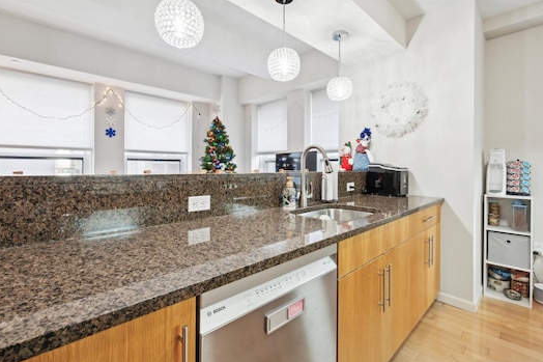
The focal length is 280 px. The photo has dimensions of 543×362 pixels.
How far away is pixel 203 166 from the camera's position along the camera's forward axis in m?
3.76

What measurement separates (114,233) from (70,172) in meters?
3.60

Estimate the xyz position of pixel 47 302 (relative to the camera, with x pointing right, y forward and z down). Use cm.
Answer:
(-44, 56, 24)

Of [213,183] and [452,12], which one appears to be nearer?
[213,183]

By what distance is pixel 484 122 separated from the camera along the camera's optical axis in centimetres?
257

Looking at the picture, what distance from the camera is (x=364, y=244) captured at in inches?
49.5

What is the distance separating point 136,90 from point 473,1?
4.31m

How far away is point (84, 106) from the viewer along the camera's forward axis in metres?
3.87

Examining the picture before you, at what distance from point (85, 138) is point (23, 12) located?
152 centimetres

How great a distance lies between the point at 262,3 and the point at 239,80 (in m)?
3.27

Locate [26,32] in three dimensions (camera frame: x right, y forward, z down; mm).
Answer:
(-2810, 3184, -1707)

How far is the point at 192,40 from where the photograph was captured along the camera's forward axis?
1.55 m

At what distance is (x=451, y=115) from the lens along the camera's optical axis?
7.33 feet

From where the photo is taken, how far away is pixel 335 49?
2533 mm

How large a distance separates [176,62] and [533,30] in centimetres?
437

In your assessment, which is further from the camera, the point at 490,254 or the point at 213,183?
the point at 490,254

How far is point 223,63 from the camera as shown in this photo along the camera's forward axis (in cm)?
361

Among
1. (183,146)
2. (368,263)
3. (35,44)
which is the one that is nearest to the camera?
(368,263)

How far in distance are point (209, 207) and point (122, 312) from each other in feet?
2.89

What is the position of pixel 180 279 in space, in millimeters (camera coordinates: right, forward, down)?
(-214, 670, 232)

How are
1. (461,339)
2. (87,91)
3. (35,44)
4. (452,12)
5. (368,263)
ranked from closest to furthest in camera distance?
(368,263), (461,339), (452,12), (35,44), (87,91)

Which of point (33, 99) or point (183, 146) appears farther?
point (183, 146)

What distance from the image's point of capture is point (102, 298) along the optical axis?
574 mm
